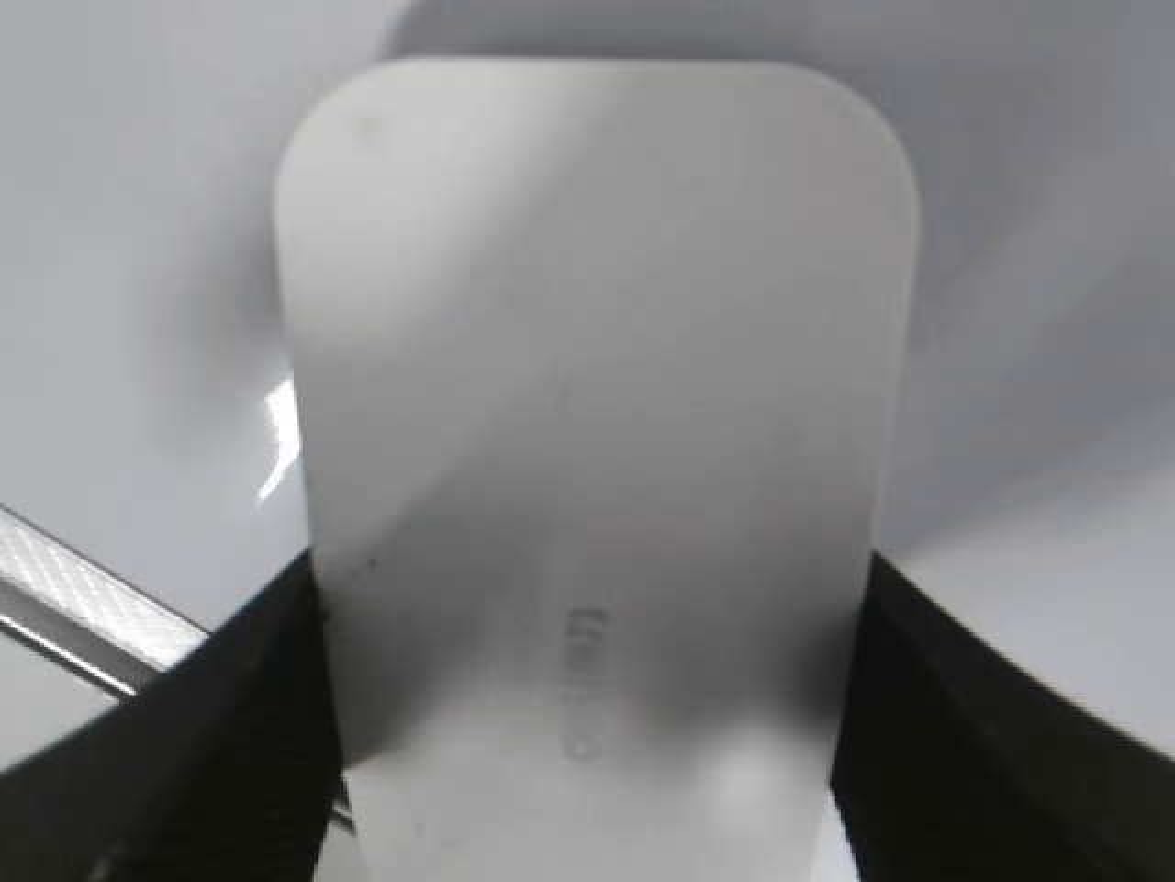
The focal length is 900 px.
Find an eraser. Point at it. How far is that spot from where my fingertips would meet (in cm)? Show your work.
Where the fingertips would meet: pixel (583, 596), depth: about 12.1 cm
Eraser: pixel (590, 421), depth: about 9.9 cm
Forward = object depth - fingertip depth = 9.9 - 12.1 = -2.2 cm
Right of the fingertips: about 0.1 cm
Down from the fingertips: about -2.4 cm
Distance = sqrt(forward^2 + right^2 + down^2) = sqrt((-2.2)^2 + 0.1^2 + (-2.4)^2) = 3.3 cm
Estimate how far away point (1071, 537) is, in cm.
13.9
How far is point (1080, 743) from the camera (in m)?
0.073
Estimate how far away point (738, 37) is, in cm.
11.5
